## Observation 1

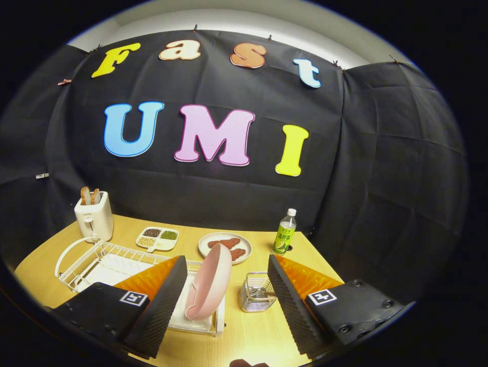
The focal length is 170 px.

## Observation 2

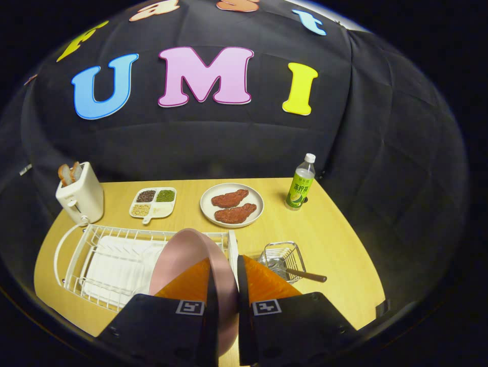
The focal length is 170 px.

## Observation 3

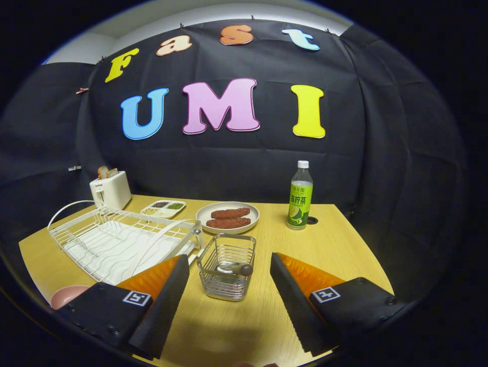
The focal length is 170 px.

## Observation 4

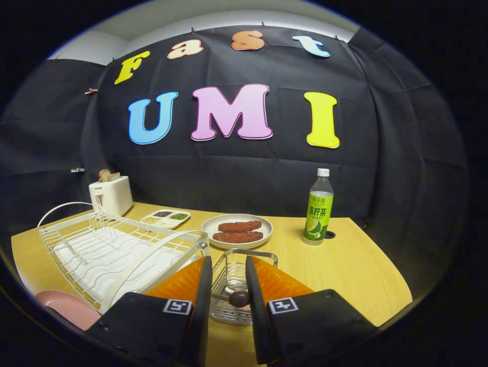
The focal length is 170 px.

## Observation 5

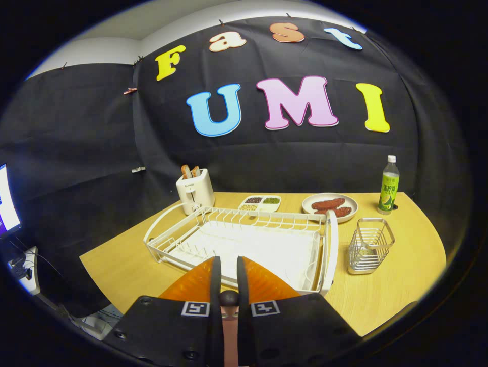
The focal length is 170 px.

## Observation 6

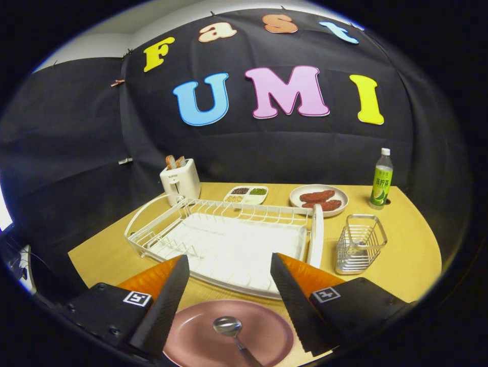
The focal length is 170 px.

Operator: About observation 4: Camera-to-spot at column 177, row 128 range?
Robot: Around 67.7 centimeters.
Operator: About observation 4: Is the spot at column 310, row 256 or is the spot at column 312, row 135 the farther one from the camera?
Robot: Looks like the spot at column 312, row 135.
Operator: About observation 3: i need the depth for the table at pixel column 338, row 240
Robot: Roughly 36.5 centimeters.
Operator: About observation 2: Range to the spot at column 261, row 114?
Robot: Close to 62.6 centimeters.
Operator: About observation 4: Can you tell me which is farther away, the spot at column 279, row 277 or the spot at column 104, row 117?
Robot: The spot at column 104, row 117 is further.
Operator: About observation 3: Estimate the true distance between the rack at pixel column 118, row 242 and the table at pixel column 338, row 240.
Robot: About 60.1 centimeters apart.
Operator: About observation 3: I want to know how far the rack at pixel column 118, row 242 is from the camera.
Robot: Somewhere near 34.4 centimeters.
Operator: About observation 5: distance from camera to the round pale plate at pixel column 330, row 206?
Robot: The camera is 52.2 centimeters from the round pale plate at pixel column 330, row 206.
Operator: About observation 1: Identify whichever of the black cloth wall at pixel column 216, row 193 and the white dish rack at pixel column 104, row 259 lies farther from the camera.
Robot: That would be the black cloth wall.
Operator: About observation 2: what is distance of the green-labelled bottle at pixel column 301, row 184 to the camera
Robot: Its depth is about 47.5 centimeters.
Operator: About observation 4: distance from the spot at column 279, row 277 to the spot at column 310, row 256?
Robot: That's roughly 27.7 centimeters.
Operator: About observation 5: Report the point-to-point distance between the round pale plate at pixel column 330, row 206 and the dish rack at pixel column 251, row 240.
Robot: About 30.8 centimeters.
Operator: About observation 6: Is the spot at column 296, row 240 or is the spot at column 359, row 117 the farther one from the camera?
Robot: That would be the spot at column 359, row 117.
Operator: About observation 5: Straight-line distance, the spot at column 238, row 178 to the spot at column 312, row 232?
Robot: Close to 53.6 centimeters.
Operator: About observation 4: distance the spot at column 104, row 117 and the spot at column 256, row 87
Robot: Estimated: 93.4 centimeters.
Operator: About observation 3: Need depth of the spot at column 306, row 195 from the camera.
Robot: Somewhere near 41.5 centimeters.
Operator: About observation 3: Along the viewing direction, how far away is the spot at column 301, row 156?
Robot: About 71.0 centimeters.
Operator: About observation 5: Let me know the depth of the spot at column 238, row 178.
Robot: I'd say 86.5 centimeters.
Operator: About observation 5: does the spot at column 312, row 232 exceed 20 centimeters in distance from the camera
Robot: Yes.
